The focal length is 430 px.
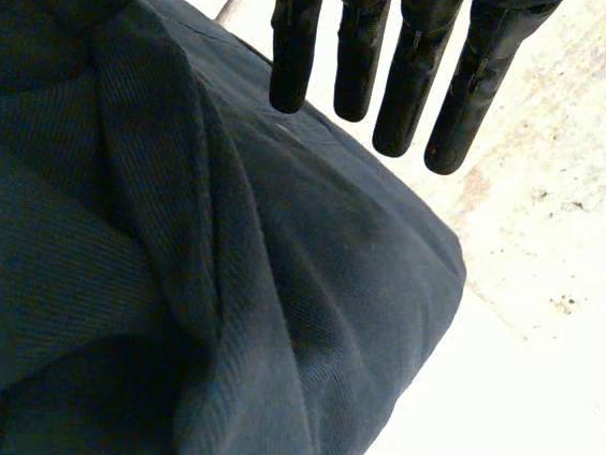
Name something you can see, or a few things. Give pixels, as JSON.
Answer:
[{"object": "dark navy garment", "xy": [270, 323]}]

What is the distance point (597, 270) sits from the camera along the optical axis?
1.686 feet

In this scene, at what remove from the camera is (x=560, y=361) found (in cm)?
52.5

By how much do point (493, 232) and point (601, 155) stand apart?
15.2 cm

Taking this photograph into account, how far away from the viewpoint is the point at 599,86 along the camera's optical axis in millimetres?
526

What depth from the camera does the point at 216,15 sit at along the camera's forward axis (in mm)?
838

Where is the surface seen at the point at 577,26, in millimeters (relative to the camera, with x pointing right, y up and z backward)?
(348, 255, -542)

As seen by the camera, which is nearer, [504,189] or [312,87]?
[504,189]

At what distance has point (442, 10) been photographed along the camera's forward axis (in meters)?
0.108

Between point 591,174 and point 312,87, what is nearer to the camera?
point 591,174

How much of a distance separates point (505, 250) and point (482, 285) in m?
0.055

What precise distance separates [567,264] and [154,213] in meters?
0.583

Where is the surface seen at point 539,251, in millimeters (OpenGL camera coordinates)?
(300, -30, -544)

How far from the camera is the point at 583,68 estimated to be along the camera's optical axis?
535mm

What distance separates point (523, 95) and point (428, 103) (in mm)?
125

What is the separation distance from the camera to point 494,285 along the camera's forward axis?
22.33 inches

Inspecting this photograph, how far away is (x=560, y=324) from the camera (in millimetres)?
529

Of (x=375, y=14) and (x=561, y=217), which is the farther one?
(x=561, y=217)
